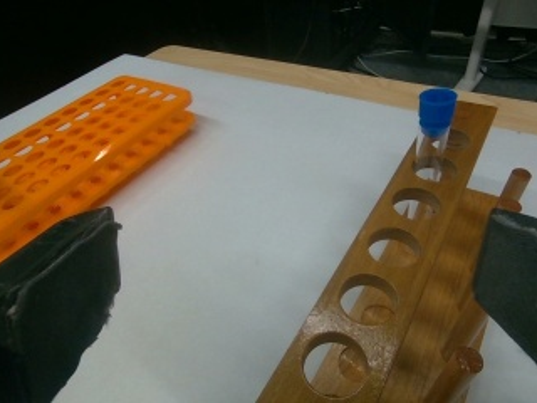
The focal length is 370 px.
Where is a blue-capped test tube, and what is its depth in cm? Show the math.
Pixel: (437, 98)
Endpoints: (424, 179), (439, 87)
Size in pixels = √((439 - 424)² + (179 - 87)²) = 93 px
True size ≈ 4.6 cm
Distance from the camera = focal length × true size / size in pixels = 370 × 4.6 / 93 = 18.3 cm
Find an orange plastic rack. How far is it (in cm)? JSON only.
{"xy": [44, 175], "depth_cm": 31.1}
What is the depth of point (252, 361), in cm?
21.8
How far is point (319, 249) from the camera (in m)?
0.271
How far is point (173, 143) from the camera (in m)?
0.405
